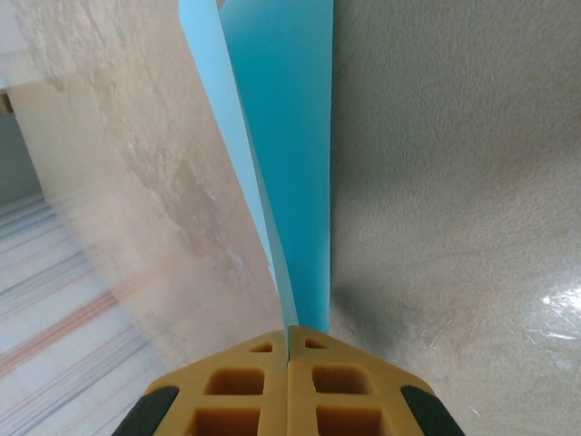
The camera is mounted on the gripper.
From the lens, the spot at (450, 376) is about 14 cm away.
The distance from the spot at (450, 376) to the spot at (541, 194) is 8 cm.
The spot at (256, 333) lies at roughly 26 cm from the camera.
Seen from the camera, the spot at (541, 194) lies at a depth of 9 cm.
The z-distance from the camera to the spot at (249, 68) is 13 cm.
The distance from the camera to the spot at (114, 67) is 21 cm.
